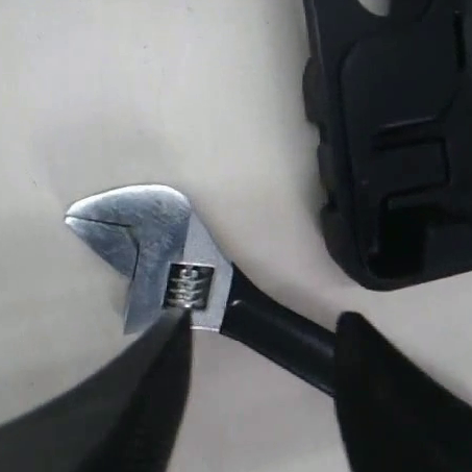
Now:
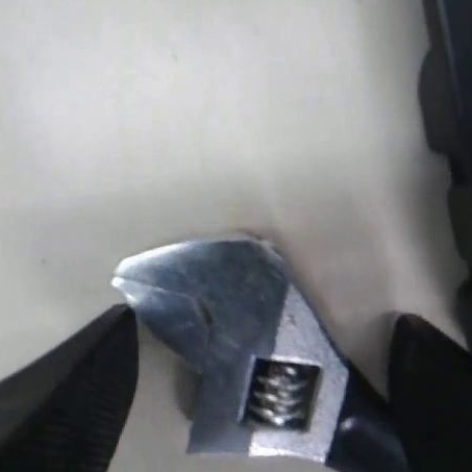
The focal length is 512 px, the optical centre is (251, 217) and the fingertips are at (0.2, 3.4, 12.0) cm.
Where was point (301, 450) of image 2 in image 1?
[203, 324]
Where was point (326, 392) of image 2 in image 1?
[219, 284]
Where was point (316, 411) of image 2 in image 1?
[212, 297]
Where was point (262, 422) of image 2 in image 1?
[176, 307]
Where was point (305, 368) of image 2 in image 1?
[204, 269]
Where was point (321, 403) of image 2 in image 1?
[215, 292]
